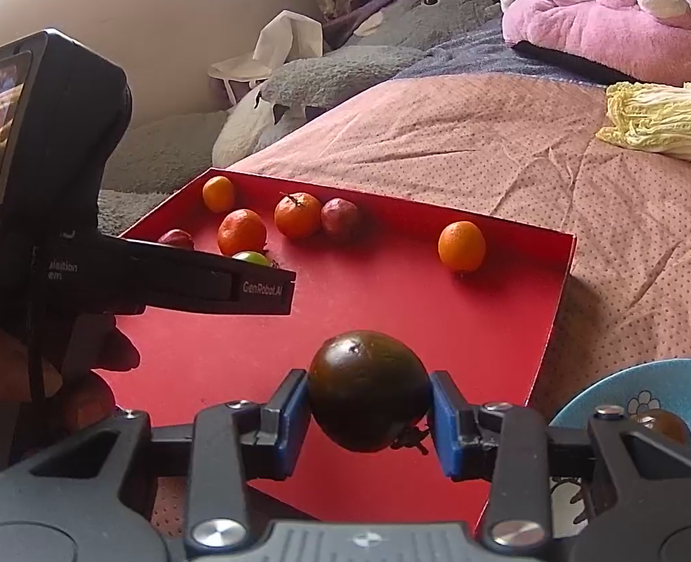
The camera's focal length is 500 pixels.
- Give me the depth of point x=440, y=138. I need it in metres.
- 0.499 metres
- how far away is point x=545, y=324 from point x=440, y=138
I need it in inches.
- 10.4 inches
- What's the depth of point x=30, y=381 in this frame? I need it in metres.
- 0.128 metres
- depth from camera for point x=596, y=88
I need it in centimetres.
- 53.3 centimetres
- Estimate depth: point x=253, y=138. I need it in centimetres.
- 101.7 centimetres
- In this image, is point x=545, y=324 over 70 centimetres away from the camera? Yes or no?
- no
